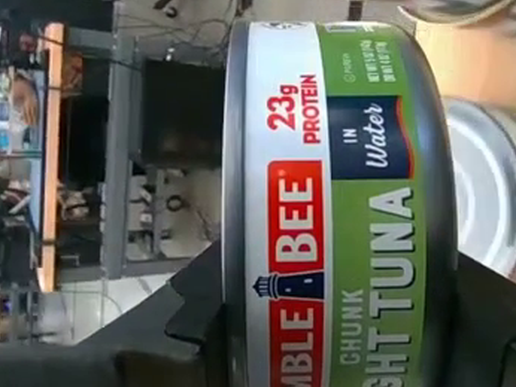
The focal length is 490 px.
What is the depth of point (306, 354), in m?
0.073
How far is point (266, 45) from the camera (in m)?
0.083
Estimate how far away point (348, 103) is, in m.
0.076
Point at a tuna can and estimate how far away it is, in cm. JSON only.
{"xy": [340, 250], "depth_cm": 7.0}
